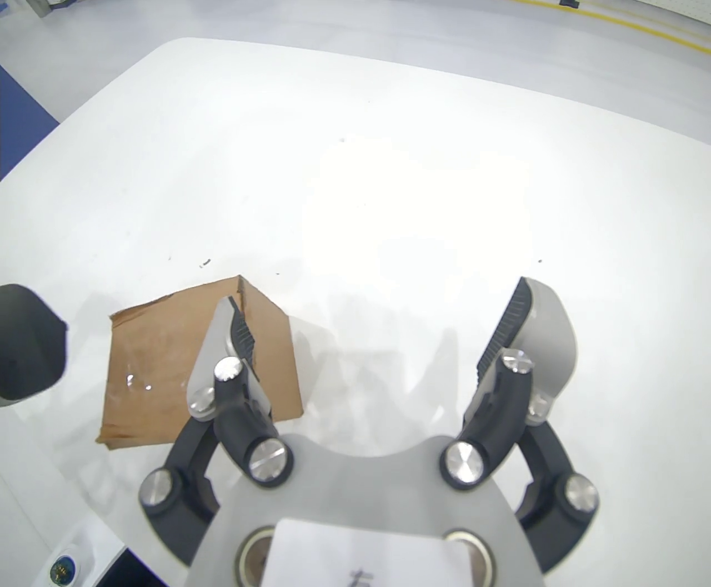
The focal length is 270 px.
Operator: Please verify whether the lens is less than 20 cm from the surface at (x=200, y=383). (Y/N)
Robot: Y
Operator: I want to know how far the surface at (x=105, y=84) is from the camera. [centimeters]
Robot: 191.7 cm
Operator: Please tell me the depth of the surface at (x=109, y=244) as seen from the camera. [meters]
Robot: 0.279 m
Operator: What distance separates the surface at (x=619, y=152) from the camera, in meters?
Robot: 0.285 m
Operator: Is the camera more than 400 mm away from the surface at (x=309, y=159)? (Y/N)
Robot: N
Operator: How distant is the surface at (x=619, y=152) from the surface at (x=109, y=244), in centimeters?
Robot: 57.5 cm
